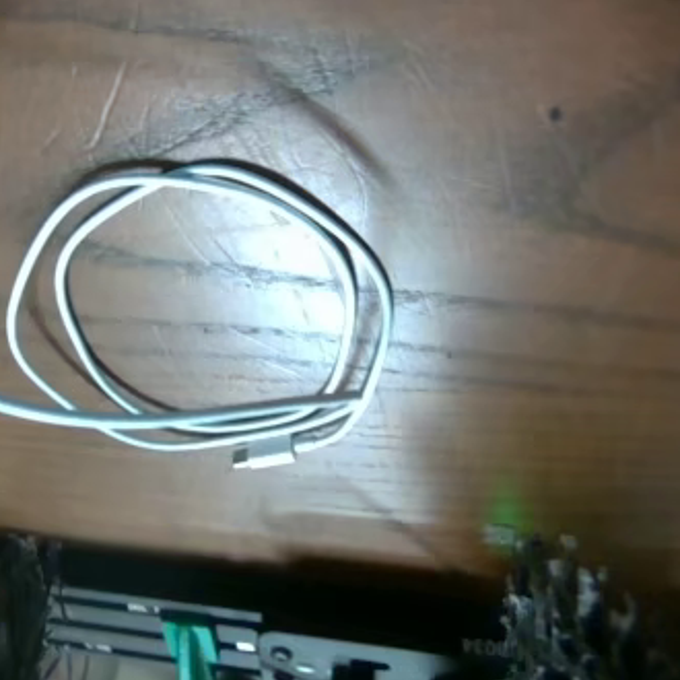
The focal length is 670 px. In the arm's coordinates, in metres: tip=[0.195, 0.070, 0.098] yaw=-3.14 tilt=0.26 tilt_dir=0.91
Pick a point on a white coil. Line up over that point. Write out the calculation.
White coil: pixel (198, 306)
Spot straight below the gripper: (332, 253)
Offset right in the picture ≈ -0.039 m
Offset up in the picture ≈ -0.022 m
Picture right, in the arm's axes = (cos(yaw), sin(yaw)) = (cos(-3.14), sin(-3.14)) = (-1.000, -0.002)
Picture up, in the arm's axes = (-sin(yaw), cos(yaw)) = (0.002, -1.000)
Move = offset right * picture right + offset up * picture up = -0.039 * (-1.000, -0.002) + (-0.022) * (0.002, -1.000) = (0.039, 0.022) m
New position = tip + move = (0.195, 0.070) + (0.039, 0.022) = (0.234, 0.092) m
Length of the move = sqrt(0.039^2 + 0.022^2) = 0.045 m
Lined up to begin with (within 0.02 m)? 0.045 >= 0.02, so no
